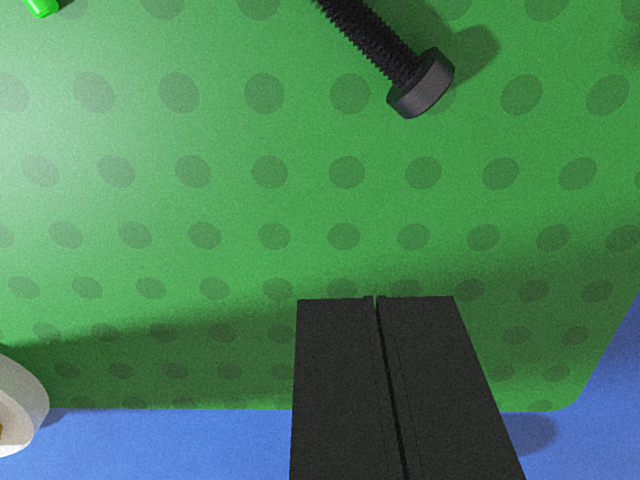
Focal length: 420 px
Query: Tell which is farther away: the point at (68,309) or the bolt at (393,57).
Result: the point at (68,309)
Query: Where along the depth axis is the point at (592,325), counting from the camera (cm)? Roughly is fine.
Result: 22 centimeters
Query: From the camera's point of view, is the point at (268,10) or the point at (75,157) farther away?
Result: the point at (75,157)
